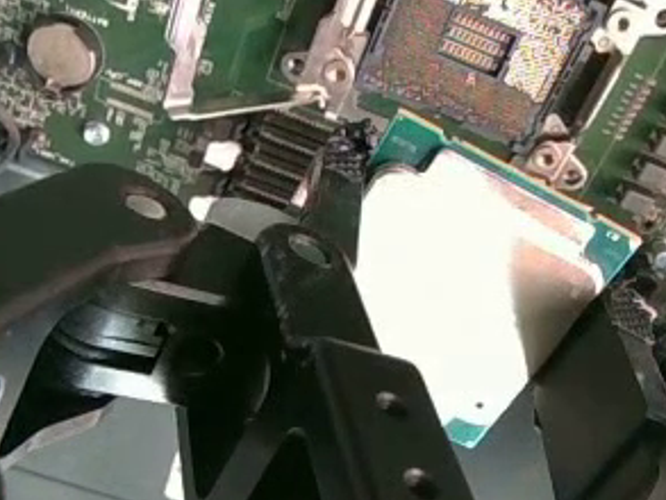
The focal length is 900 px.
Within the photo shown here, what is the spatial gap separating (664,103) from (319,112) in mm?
107

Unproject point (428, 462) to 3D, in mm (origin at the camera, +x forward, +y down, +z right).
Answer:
(83, 20, 9)

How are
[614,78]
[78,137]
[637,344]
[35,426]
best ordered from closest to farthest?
[35,426] → [637,344] → [614,78] → [78,137]

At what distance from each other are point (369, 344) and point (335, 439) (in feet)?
0.071

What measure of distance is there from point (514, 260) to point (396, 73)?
14.3 cm

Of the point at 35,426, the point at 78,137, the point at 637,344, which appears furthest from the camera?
the point at 78,137

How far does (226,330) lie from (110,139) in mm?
201

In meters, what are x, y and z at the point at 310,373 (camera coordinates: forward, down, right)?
(0.092, 0.013, -0.002)

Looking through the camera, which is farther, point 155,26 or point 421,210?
point 155,26

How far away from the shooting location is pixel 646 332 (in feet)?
0.445

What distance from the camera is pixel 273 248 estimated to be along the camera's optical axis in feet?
0.385

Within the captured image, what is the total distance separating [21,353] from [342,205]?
0.058 metres

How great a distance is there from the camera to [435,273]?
0.141m

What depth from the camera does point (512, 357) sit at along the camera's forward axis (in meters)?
0.148

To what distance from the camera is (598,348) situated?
13.7 centimetres

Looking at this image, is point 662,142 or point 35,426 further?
point 662,142

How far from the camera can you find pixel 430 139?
5.44 inches

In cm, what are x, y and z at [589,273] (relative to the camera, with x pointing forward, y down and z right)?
(14.2, 0.4, 4.1)

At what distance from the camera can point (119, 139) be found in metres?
0.299

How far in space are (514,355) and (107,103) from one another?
18.7cm

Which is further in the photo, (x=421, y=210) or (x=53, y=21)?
(x=53, y=21)

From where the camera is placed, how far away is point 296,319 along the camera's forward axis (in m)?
0.103

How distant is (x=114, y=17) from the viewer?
27.8cm
